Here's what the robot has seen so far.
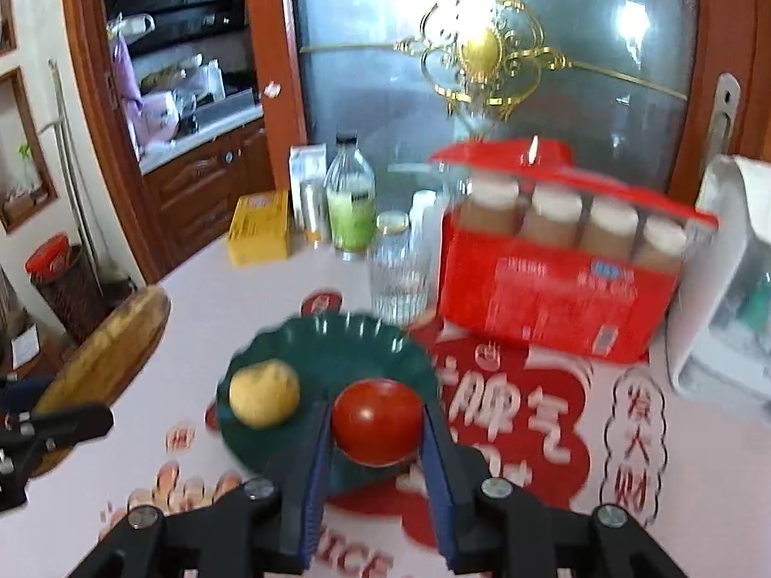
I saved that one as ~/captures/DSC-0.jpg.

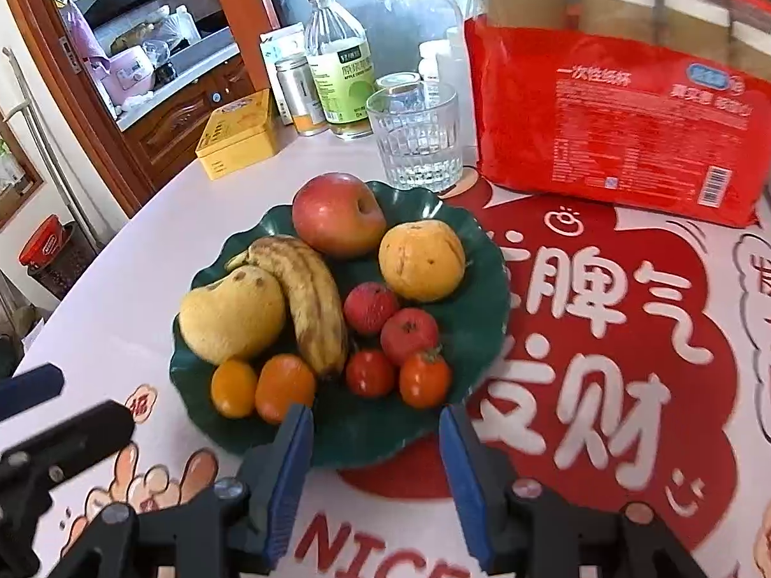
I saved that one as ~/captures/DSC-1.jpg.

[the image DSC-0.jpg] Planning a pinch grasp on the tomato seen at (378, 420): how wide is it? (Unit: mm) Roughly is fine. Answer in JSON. {"estimate_mm": 28}
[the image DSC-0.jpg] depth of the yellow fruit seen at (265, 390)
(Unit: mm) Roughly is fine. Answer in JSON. {"estimate_mm": 368}
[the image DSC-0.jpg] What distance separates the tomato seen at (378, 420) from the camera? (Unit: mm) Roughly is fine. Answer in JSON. {"estimate_mm": 108}
